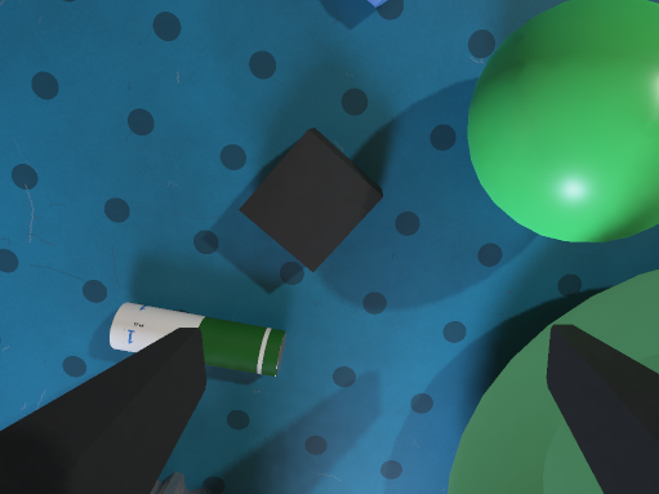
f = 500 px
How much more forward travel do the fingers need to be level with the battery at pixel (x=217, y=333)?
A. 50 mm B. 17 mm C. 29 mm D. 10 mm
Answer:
C
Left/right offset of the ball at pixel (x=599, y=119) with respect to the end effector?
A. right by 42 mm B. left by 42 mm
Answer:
A
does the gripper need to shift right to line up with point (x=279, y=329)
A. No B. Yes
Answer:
A
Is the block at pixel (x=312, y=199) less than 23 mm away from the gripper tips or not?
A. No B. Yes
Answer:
A
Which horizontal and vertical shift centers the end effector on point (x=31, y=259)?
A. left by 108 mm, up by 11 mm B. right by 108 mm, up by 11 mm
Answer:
A
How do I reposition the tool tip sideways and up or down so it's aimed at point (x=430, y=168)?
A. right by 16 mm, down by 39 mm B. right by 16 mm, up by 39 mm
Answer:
B
